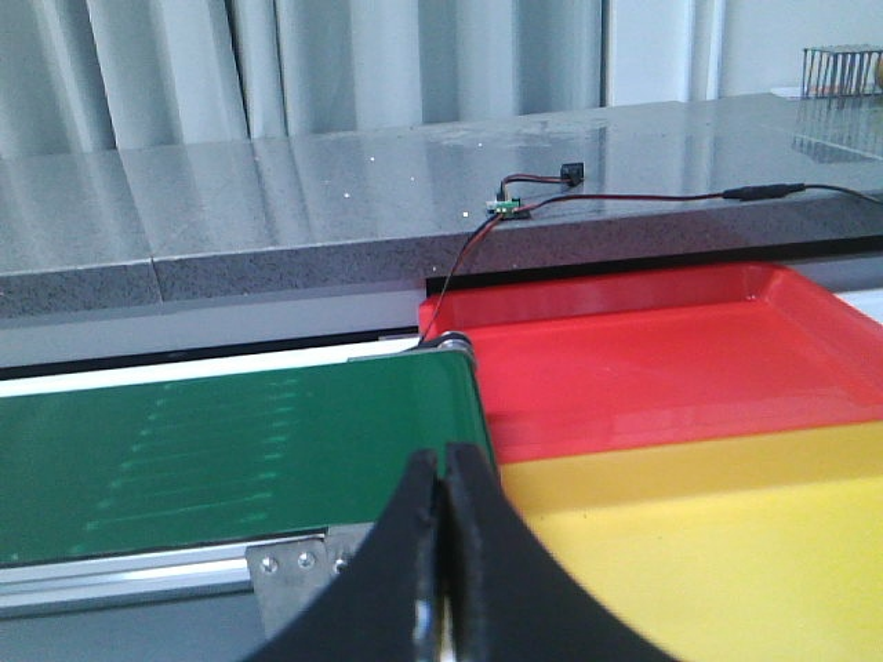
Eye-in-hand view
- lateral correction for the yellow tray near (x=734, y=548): right: 147 millimetres
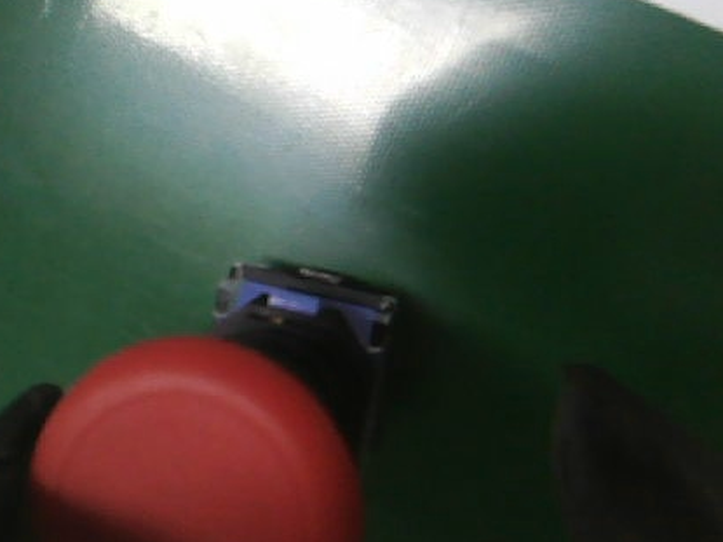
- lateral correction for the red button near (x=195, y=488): left: 13 millimetres
